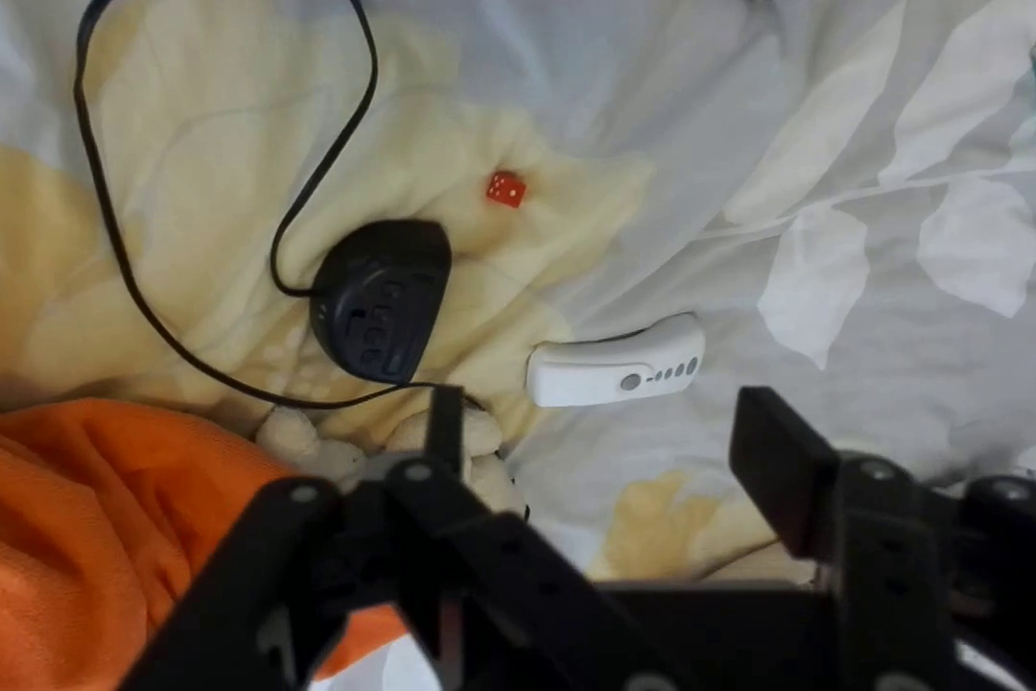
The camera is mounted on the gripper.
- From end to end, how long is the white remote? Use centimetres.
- ~13 centimeters.
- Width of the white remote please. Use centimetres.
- ~5 centimeters.
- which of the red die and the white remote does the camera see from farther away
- The white remote.
